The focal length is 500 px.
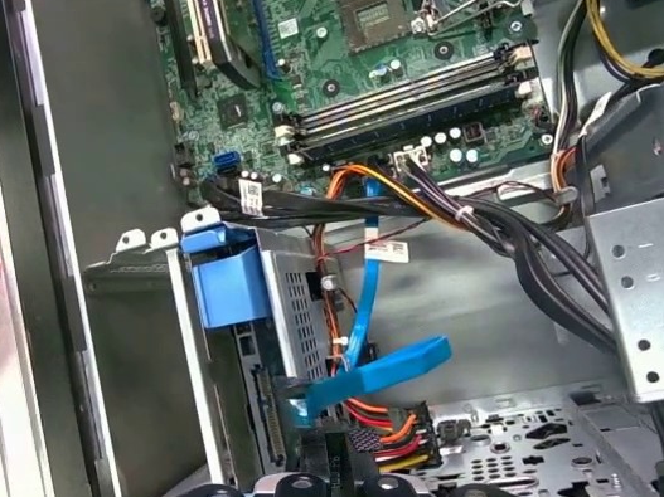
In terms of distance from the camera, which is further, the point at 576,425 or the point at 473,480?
the point at 576,425

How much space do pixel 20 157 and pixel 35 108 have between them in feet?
0.077

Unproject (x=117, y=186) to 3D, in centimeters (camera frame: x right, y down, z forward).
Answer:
(-12.1, -3.5, 27.6)

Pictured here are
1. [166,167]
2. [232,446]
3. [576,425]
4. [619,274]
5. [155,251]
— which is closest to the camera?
[619,274]

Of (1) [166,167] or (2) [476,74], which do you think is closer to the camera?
(2) [476,74]

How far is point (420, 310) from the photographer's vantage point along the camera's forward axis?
33.7cm

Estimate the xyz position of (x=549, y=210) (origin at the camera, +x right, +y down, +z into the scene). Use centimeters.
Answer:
(13.4, -2.3, 31.3)

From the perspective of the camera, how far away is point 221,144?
0.356 metres

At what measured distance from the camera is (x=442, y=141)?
0.309 meters

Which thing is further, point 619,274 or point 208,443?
point 208,443

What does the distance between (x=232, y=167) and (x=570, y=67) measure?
0.219m

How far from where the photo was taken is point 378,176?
28.0 cm

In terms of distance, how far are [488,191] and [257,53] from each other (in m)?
0.173

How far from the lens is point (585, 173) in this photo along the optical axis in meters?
0.240

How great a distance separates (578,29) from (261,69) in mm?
194

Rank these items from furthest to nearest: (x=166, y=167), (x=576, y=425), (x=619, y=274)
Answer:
(x=166, y=167), (x=576, y=425), (x=619, y=274)

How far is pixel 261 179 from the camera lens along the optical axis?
1.132 ft

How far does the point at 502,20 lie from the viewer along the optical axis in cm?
31.5

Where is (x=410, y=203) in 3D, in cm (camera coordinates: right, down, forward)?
(4.1, -2.4, 27.1)

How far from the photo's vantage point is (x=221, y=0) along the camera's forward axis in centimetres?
28.3

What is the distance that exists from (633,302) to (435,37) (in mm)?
225

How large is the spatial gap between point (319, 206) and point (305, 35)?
0.471 ft

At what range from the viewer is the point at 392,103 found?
323 millimetres
